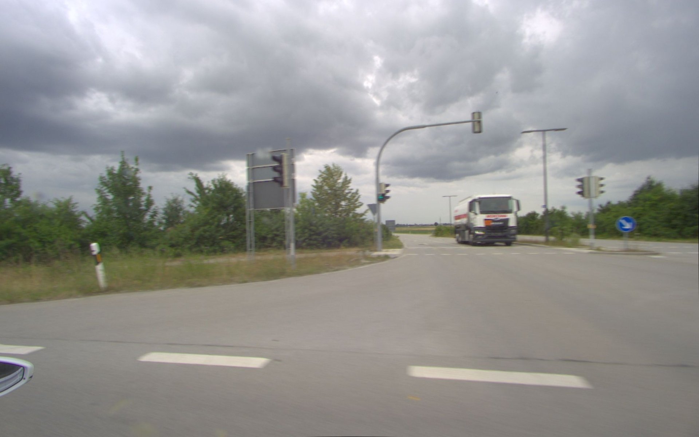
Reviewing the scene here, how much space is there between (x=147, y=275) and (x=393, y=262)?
765 cm

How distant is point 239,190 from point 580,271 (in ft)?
57.5

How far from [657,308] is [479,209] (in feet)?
53.3

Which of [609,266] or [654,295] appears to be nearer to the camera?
[654,295]

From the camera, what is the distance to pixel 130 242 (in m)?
18.1

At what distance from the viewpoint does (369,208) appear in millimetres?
21957

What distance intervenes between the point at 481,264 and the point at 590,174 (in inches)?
369

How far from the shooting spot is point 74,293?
304 inches

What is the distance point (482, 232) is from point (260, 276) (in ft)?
50.0

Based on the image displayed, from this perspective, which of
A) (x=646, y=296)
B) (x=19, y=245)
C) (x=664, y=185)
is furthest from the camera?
(x=664, y=185)

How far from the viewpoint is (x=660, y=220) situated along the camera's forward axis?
88.8 ft

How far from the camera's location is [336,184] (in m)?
24.4

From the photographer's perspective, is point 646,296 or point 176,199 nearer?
point 646,296

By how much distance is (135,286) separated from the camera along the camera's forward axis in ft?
27.0

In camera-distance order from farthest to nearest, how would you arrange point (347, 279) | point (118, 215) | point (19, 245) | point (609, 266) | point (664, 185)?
point (664, 185)
point (118, 215)
point (19, 245)
point (609, 266)
point (347, 279)

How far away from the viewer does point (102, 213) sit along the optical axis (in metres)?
18.1

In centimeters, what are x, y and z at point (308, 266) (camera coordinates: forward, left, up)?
(1043, 120, -115)

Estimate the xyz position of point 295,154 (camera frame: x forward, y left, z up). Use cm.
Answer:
(1264, 191, 242)

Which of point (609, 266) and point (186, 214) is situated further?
point (186, 214)

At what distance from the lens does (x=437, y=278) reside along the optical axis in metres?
8.78

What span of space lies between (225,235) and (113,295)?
44.7ft

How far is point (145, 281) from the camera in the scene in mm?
8962

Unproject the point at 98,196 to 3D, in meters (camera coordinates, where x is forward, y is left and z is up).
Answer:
(17.99, 12.64, 1.40)
